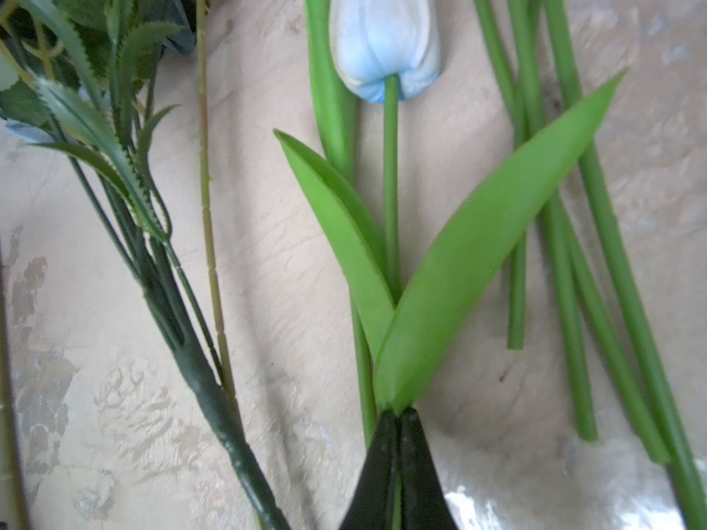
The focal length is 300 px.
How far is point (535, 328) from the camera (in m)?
0.096
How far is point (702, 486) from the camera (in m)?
0.076
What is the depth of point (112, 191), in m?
0.119
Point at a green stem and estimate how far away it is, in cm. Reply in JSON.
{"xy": [683, 470], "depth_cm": 7.7}
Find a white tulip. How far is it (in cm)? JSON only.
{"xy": [385, 39], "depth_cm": 9.3}
